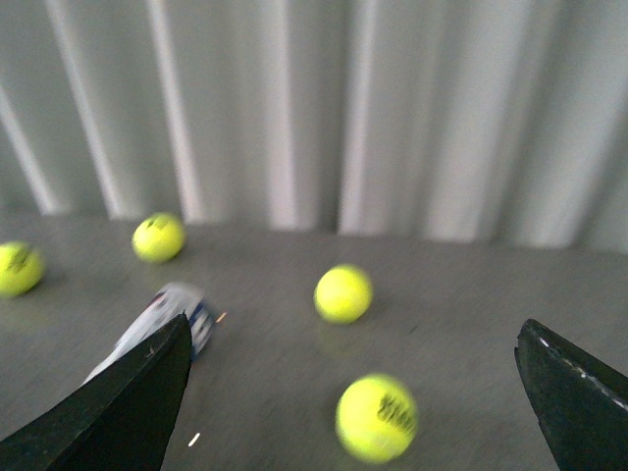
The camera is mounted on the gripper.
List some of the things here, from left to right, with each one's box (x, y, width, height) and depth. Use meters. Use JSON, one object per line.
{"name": "yellow tennis ball", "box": [0, 241, 45, 56], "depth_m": 0.515}
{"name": "yellow tennis ball", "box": [132, 213, 53, 50], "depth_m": 0.573}
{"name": "yellow tennis ball", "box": [314, 265, 59, 59], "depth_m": 0.467}
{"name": "yellow tennis ball", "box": [336, 374, 82, 89], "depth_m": 0.316}

